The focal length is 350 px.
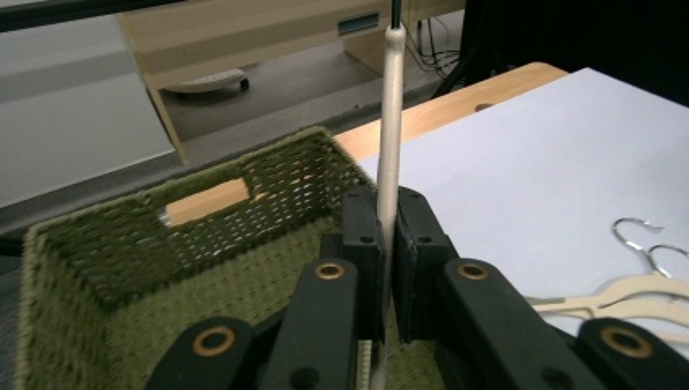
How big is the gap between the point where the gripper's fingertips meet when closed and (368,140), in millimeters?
471

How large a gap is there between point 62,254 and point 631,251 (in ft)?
1.83

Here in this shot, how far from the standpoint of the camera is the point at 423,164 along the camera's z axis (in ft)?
1.63

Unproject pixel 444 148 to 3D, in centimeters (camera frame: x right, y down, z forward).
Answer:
(14.7, -6.9, 52.2)

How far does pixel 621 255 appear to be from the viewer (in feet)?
1.25

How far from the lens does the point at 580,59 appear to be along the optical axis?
45.44 inches

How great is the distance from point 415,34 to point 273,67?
0.83 m

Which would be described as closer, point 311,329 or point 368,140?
point 311,329

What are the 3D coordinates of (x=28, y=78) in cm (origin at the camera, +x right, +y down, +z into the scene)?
(-93.6, -34.5, 103.6)

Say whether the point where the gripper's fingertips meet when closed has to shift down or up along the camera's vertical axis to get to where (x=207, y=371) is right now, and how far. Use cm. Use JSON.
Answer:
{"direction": "down", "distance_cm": 1.8}

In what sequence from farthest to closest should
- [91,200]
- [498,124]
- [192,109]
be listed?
[192,109] > [91,200] > [498,124]

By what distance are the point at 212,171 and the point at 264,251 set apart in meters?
0.11

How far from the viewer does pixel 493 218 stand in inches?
16.70

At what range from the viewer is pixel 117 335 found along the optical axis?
0.33 meters

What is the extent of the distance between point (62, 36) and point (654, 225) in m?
1.43

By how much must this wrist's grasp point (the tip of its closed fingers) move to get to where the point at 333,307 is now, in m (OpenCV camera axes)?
(-0.011, 0.012, -0.054)

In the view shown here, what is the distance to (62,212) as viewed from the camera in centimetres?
127.6

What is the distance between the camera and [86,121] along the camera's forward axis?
3.868ft

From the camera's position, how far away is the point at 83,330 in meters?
0.28

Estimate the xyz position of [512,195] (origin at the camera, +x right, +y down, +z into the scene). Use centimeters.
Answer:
(21.5, 0.1, 45.0)

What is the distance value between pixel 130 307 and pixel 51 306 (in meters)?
0.10

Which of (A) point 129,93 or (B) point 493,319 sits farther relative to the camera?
(A) point 129,93

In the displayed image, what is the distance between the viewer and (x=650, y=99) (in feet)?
1.98

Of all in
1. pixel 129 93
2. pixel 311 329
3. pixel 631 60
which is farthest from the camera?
pixel 129 93

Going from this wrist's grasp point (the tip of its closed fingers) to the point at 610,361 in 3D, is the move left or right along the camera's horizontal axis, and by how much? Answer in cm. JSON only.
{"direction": "right", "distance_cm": 2.9}

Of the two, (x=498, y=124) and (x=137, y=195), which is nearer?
(x=137, y=195)

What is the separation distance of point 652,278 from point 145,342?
1.648ft
